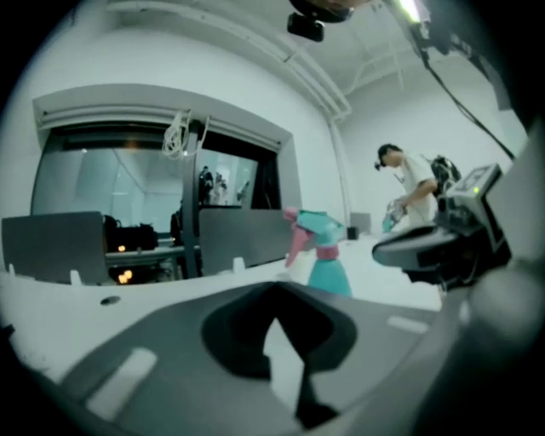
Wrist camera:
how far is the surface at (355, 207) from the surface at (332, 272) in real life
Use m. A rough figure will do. 2.1 m
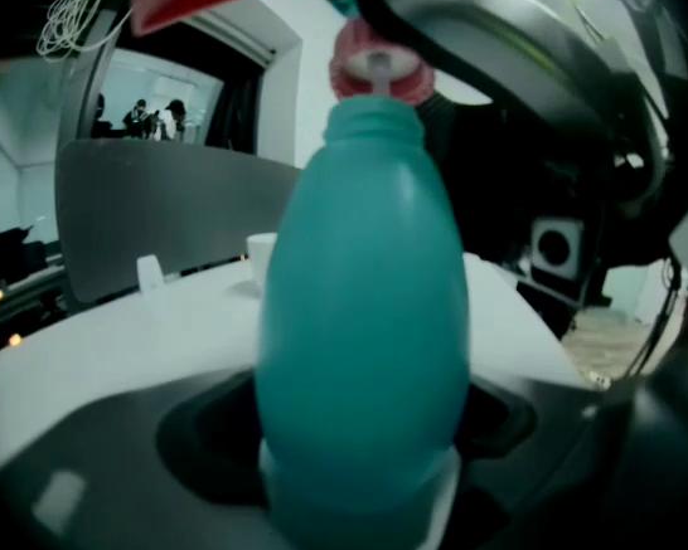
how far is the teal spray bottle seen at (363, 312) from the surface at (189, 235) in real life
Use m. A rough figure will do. 0.4 m
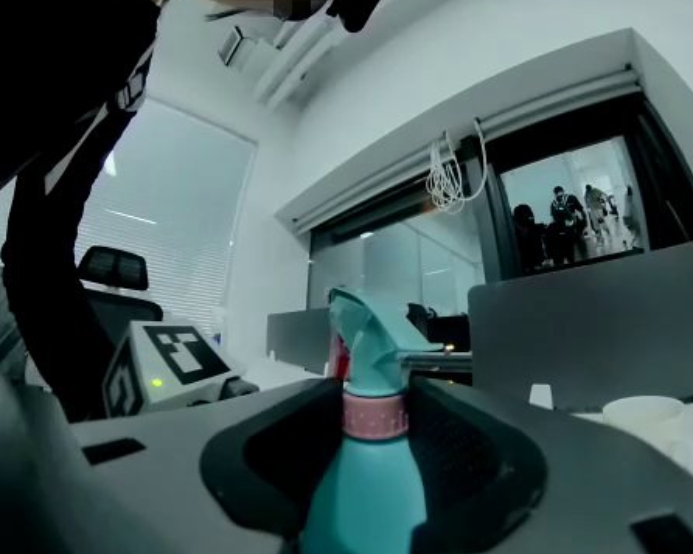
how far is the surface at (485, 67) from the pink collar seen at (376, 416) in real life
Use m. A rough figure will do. 1.1 m
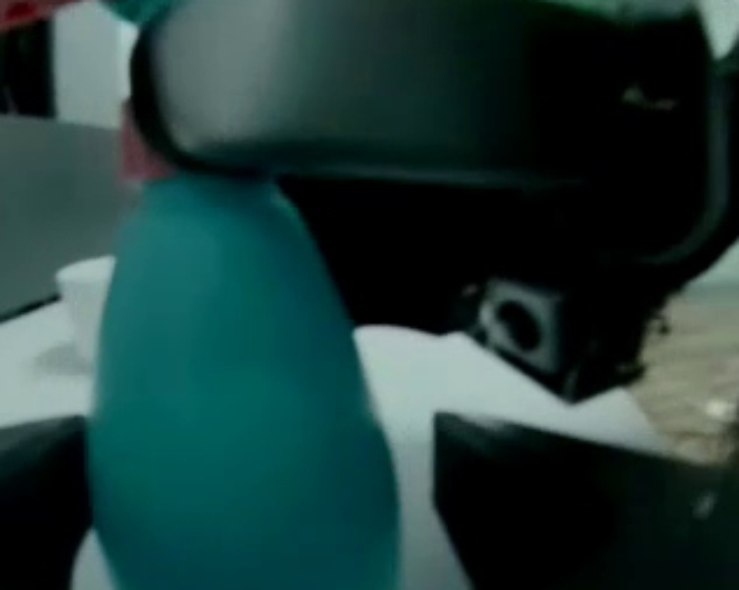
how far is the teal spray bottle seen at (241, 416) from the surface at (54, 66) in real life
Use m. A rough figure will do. 1.1 m
